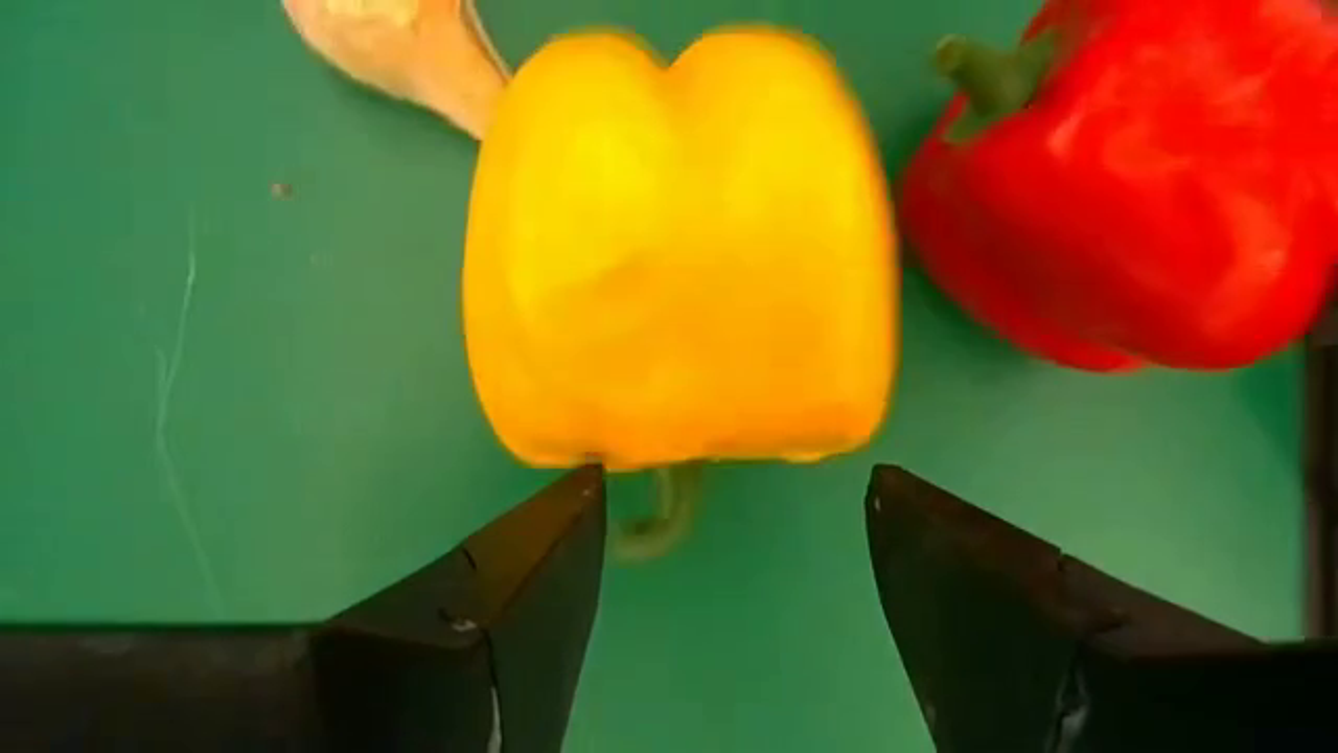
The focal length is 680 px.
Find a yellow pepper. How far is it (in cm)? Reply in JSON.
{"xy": [680, 275], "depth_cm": 9.8}
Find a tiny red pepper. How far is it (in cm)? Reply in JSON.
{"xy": [1121, 174], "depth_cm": 12.2}
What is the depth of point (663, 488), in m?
0.17
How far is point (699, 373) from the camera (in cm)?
10.4
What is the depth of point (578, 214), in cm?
9.7
